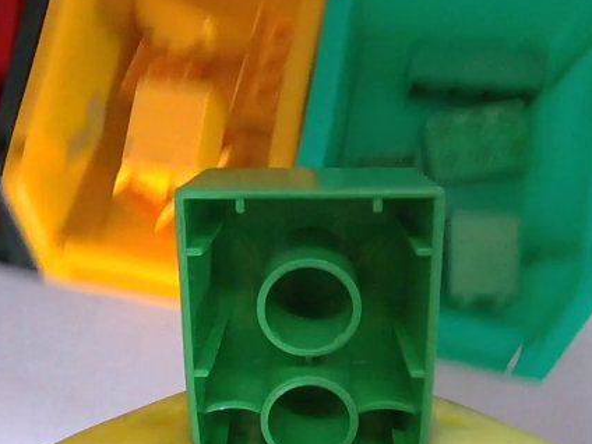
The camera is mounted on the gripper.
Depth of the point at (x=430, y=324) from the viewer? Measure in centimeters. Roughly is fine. 7 centimeters.
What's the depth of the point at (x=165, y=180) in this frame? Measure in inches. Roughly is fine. The camera is 9 inches from the point at (x=165, y=180).
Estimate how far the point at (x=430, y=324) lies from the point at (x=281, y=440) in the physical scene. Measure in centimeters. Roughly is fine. About 3 centimeters.
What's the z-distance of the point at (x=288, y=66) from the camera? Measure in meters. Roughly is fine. That's 0.23 meters.
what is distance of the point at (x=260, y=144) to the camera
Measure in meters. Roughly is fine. Close to 0.28 meters.
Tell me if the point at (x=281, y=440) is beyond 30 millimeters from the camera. Yes.
